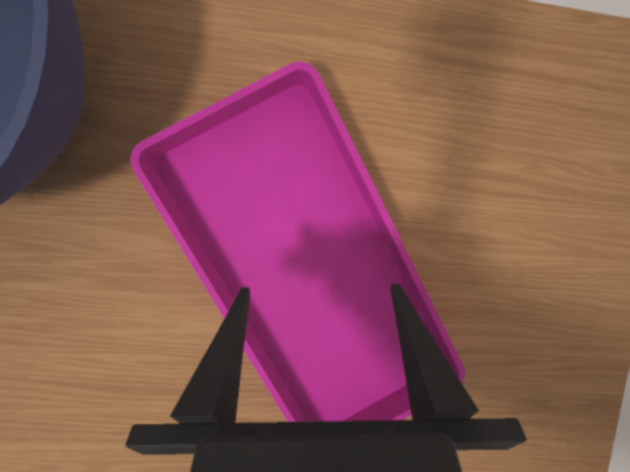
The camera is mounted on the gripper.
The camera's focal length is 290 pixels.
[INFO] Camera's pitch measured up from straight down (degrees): 8
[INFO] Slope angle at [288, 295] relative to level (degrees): 0
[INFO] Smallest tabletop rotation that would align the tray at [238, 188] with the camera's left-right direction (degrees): 62
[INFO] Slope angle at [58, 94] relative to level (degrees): 72
